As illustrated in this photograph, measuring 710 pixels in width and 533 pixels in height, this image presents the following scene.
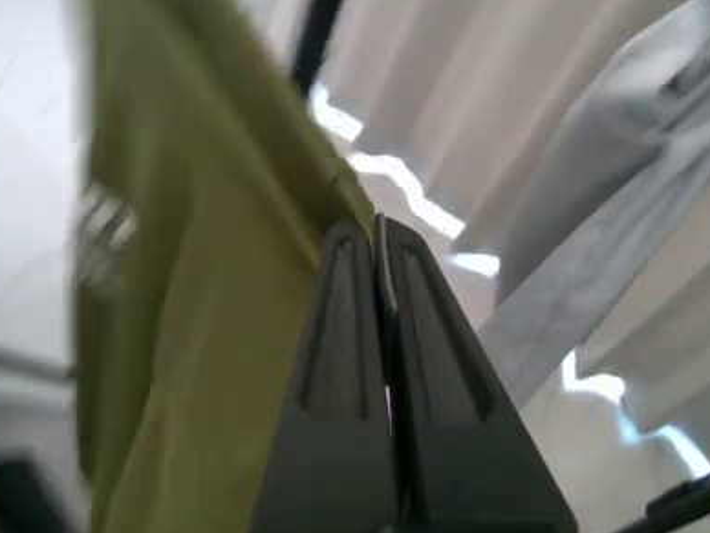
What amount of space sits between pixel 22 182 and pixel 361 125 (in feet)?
2.866

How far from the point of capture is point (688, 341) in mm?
1279

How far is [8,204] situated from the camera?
1208mm

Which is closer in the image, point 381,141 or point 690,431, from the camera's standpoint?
point 690,431

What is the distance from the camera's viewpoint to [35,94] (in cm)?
144.0

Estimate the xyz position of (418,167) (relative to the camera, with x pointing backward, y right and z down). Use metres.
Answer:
(-1.650, 0.171, -0.275)

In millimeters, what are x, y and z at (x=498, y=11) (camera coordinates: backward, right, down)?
(-1333, 319, -571)

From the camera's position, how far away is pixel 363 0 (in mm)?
1551

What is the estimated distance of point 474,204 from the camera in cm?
155.3

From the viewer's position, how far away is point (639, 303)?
4.294ft

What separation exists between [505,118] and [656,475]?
2.829 feet

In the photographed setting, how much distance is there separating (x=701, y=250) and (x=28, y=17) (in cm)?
180.4

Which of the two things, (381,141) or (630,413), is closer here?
(630,413)

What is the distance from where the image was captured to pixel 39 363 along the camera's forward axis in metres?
1.013

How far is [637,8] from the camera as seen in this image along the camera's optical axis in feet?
3.746

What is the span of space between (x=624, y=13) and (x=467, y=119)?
0.423 metres

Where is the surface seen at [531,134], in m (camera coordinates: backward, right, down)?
(-1.370, 0.399, -0.302)

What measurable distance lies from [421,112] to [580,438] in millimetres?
883

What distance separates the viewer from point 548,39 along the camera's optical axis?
127.9cm

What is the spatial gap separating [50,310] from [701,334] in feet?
4.256
